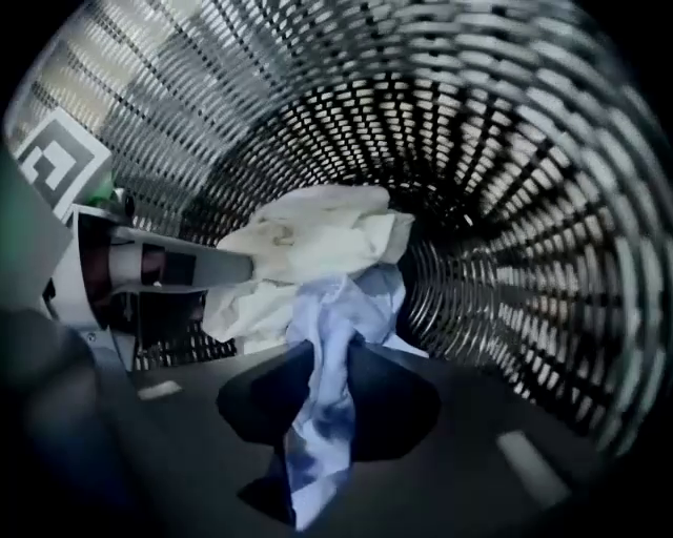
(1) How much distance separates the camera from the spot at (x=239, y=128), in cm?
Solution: 14.2
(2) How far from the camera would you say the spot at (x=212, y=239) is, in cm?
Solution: 18.9
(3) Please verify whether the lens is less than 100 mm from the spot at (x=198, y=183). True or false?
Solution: False
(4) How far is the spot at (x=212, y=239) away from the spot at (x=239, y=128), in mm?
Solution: 150
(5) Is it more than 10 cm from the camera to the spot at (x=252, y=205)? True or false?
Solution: True
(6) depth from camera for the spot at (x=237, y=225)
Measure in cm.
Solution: 21.1
